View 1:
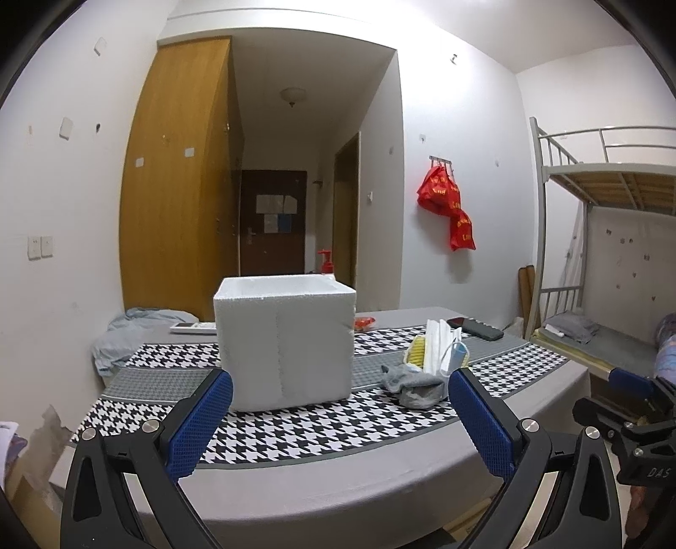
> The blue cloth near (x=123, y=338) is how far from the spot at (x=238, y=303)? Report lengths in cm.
125.1 centimeters.
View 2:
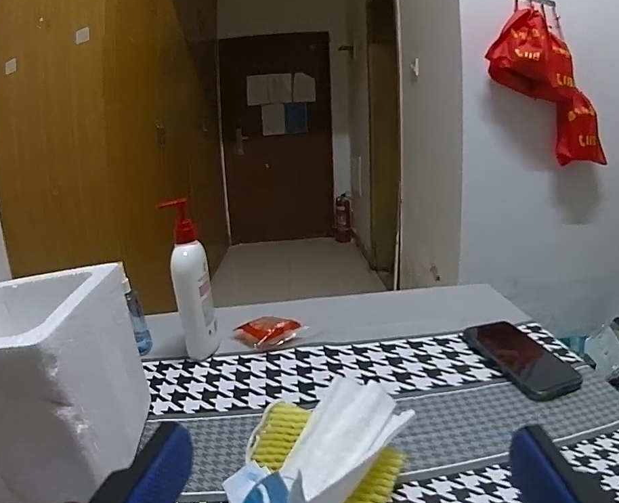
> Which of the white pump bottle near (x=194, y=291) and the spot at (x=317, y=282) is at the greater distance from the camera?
The spot at (x=317, y=282).
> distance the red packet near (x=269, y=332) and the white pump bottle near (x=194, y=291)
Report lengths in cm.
10.9 centimeters.
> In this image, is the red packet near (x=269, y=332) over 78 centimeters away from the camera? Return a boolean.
False
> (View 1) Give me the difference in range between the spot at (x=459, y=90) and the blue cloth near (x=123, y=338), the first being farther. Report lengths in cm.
51.5 centimeters.
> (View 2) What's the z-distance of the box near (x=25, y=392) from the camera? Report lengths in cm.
22.5 centimeters.
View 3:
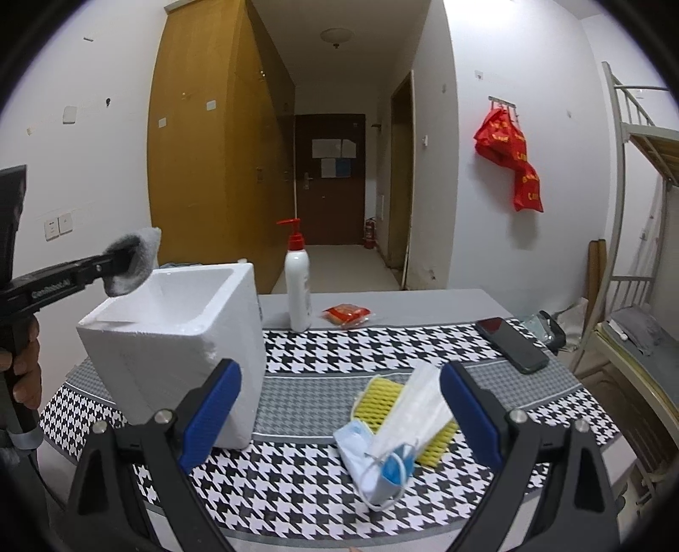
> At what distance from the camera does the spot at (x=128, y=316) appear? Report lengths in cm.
24.4 centimeters.
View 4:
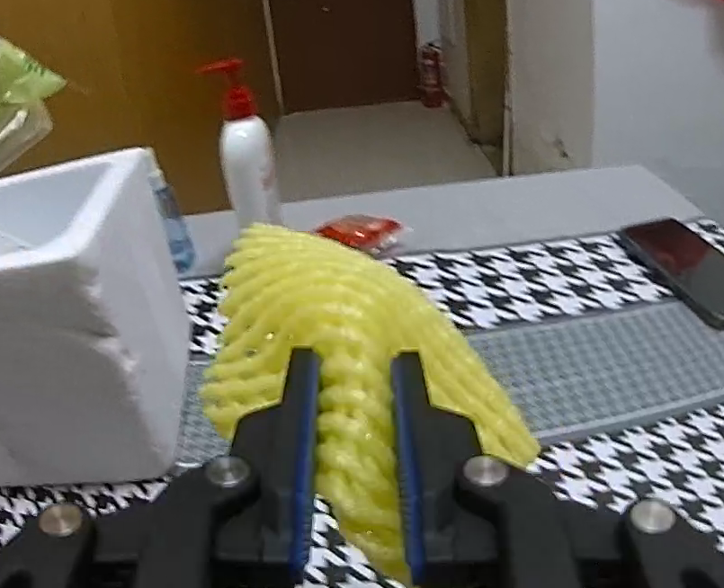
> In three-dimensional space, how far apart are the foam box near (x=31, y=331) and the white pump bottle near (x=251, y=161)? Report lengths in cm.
26.7 centimeters.
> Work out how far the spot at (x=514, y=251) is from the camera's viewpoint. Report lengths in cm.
50.5 centimeters.
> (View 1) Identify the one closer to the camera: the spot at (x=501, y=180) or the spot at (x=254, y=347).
The spot at (x=254, y=347).
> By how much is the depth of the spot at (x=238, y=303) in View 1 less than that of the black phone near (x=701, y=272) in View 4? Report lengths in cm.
13.3 centimeters.
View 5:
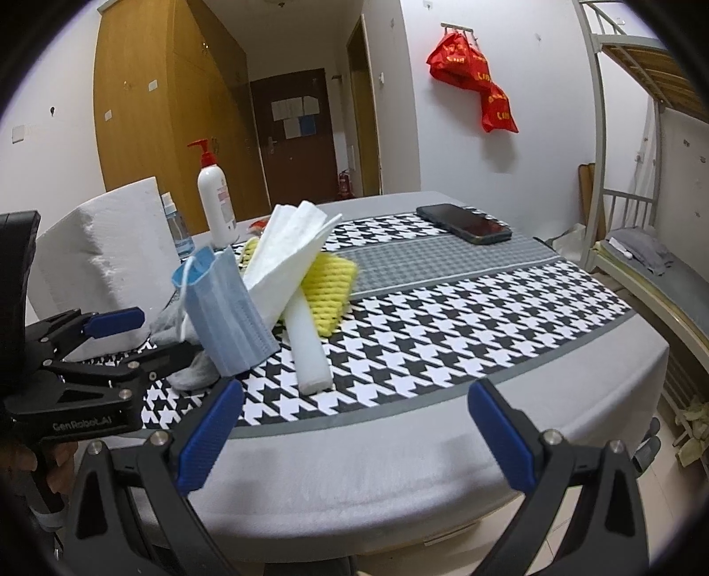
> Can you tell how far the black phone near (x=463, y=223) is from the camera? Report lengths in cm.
36.1 centimeters.
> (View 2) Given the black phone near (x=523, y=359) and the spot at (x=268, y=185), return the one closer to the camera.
The black phone near (x=523, y=359).
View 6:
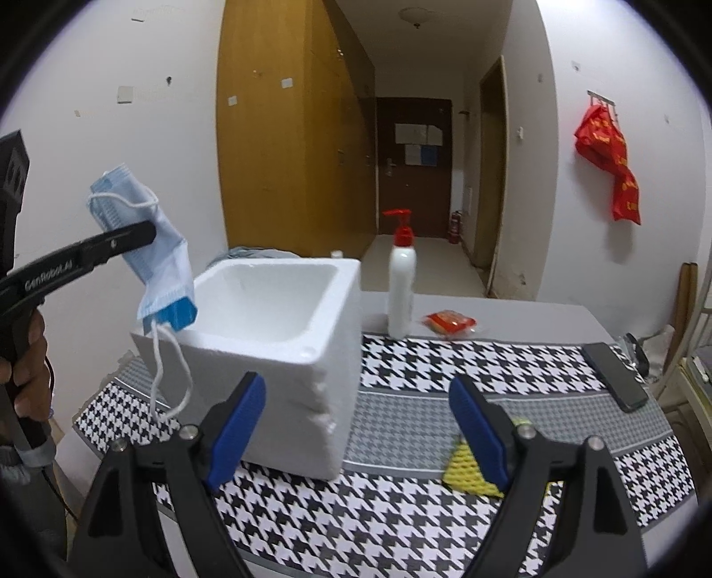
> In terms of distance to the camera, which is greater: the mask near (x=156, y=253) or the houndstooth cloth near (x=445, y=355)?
The houndstooth cloth.
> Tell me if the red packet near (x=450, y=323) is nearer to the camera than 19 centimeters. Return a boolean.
False
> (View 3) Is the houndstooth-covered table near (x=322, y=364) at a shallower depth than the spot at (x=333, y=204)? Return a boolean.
True
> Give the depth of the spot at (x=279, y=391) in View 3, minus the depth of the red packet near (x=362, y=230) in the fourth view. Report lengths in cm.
-19.0 centimeters.
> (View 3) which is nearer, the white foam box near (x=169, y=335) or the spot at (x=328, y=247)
The white foam box near (x=169, y=335).
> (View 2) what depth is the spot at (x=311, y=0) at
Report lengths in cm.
351.9 centimeters.
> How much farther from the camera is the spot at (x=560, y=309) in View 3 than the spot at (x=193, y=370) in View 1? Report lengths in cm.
111.1 centimeters.
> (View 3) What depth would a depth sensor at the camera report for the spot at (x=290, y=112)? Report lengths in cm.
287.1 centimeters.
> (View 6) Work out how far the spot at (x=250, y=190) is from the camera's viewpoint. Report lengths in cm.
140.4 centimeters.
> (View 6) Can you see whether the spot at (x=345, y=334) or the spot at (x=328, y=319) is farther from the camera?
The spot at (x=345, y=334).
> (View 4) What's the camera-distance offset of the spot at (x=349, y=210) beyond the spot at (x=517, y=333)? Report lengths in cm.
21.0 centimeters.
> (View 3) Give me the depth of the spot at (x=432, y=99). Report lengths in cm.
132.9 centimeters.
